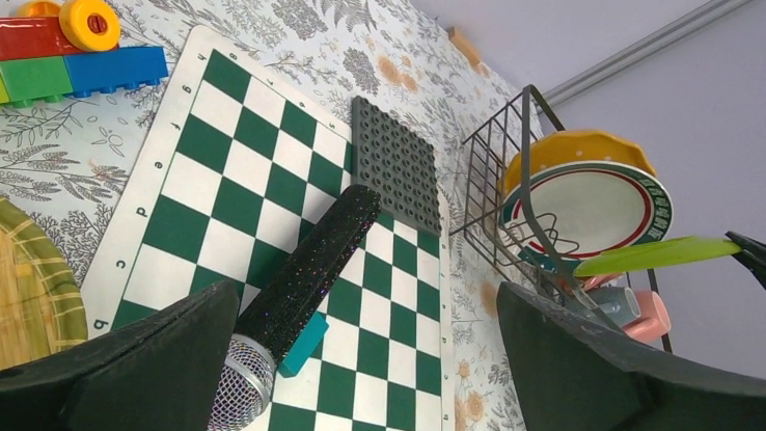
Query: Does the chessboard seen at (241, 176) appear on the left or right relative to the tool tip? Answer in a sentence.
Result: I'd say left.
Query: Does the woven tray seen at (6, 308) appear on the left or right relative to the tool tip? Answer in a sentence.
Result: I'd say left.
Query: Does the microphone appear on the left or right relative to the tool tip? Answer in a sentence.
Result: I'd say left.
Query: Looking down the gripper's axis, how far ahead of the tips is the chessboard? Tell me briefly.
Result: 0.175 metres more.
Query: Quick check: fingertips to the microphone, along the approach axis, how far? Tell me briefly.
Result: 0.056 metres ahead.
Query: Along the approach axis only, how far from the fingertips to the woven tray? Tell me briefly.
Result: Still 0.024 metres.
